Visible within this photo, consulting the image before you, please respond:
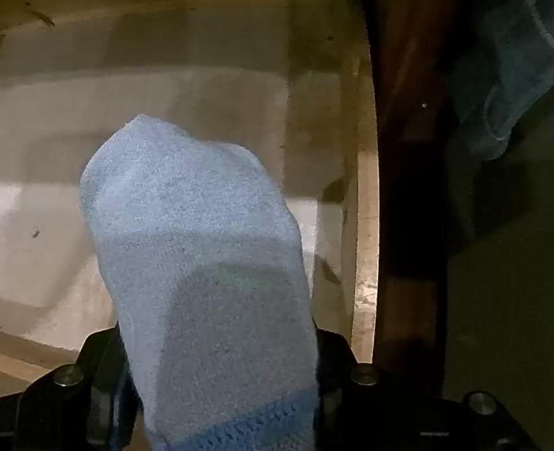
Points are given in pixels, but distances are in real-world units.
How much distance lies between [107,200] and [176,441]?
6.0 centimetres

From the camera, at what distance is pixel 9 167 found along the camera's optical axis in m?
0.265

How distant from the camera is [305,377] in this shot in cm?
8.0

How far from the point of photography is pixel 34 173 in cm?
26.3

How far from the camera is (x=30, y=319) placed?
0.782ft

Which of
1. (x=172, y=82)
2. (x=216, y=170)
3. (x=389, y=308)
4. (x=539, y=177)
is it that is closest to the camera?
(x=216, y=170)

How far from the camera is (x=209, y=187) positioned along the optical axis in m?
0.094

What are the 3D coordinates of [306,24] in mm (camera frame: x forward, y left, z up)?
(278, -26, 149)

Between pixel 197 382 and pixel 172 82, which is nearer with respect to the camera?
pixel 197 382

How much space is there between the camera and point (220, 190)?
0.094m

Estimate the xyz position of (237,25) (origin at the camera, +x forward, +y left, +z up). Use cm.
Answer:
(28.2, 2.7, 15.1)

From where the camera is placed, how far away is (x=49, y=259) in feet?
0.813

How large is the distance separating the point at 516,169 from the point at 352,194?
141mm

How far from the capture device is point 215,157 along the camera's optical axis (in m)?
0.100

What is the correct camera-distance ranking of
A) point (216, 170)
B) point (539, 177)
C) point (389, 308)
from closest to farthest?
1. point (216, 170)
2. point (539, 177)
3. point (389, 308)

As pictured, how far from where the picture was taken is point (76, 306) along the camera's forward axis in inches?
9.44

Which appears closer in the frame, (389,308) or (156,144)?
(156,144)

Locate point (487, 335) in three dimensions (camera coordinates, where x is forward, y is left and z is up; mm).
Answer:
(282, -167, -88)

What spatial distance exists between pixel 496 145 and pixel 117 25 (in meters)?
0.294

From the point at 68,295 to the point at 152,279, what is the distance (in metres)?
0.194

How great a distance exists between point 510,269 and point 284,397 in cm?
24.4

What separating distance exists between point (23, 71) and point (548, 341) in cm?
44.4

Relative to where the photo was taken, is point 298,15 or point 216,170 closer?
point 216,170
